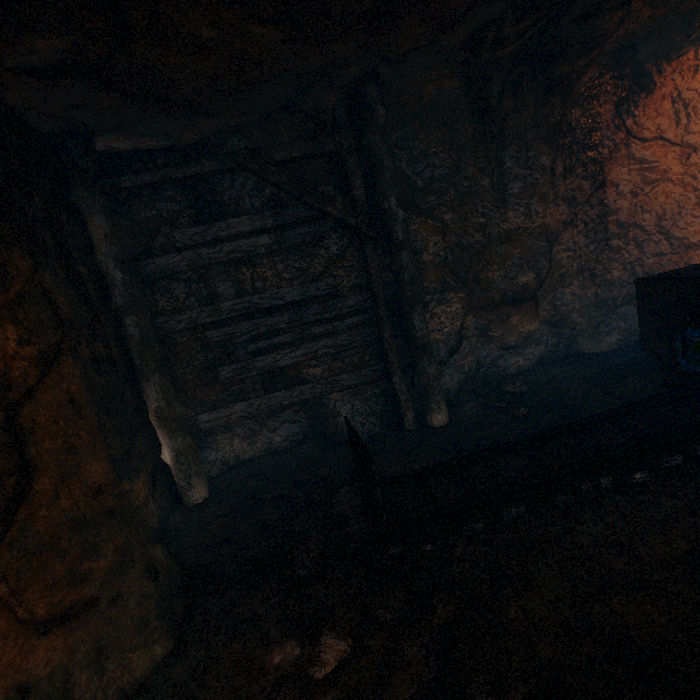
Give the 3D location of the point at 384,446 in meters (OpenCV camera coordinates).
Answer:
(0.47, 1.27, 5.32)

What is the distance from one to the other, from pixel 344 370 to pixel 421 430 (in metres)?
1.37

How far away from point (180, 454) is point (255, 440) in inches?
51.7

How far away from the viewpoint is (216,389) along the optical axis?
234 inches

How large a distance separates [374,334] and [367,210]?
64.8 inches

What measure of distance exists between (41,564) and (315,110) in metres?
5.14

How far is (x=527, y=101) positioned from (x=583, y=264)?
2.84 metres

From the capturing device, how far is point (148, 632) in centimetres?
292

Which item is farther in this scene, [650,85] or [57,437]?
[650,85]

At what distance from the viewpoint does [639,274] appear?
689 cm

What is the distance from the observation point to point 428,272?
20.5ft

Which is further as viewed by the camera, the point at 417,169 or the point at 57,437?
the point at 417,169

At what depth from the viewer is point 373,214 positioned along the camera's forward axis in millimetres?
5752

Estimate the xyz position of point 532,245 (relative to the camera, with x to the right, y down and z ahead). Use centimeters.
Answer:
(288, -164, 629)

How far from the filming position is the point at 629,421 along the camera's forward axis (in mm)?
4313

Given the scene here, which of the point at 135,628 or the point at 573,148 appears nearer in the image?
the point at 135,628

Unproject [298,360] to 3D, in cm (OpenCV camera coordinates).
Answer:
(-69, 14, 551)

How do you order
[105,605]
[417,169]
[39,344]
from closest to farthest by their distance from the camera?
[105,605] → [39,344] → [417,169]

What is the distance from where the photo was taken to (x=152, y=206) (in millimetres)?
5408

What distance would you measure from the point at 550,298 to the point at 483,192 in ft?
7.79

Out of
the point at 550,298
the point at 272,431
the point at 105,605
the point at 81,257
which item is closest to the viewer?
the point at 105,605

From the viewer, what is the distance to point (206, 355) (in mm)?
5641

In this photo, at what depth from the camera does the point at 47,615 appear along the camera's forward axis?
246cm
